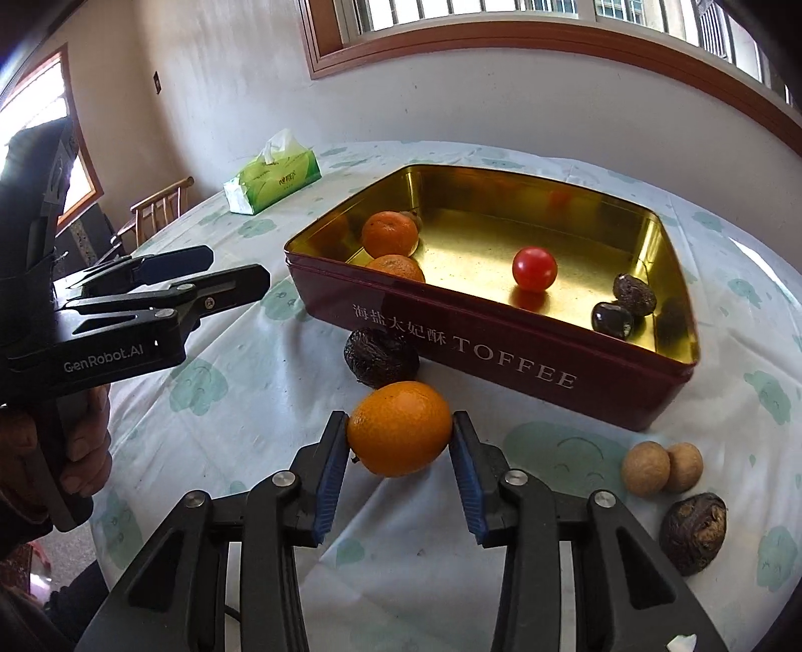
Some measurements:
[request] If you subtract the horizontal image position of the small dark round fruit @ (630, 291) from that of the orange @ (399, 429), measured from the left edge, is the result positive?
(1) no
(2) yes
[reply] (1)
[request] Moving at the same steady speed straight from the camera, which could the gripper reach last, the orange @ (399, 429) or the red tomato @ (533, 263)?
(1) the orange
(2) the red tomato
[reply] (2)
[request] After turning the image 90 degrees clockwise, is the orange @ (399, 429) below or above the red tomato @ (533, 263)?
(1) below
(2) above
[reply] (2)
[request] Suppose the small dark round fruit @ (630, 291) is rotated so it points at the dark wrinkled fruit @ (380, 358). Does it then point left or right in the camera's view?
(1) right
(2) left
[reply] (2)
